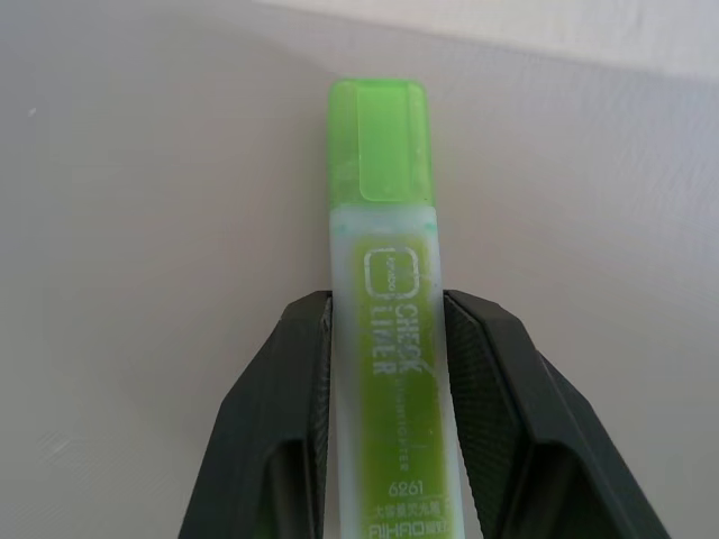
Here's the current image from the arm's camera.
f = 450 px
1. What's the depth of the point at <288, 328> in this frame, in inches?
3 in
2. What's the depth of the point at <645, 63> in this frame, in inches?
5 in
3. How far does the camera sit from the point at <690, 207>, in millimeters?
116 mm
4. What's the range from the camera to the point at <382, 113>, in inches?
4 in
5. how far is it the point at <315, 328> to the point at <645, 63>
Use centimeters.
12 cm
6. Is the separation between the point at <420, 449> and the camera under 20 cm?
yes
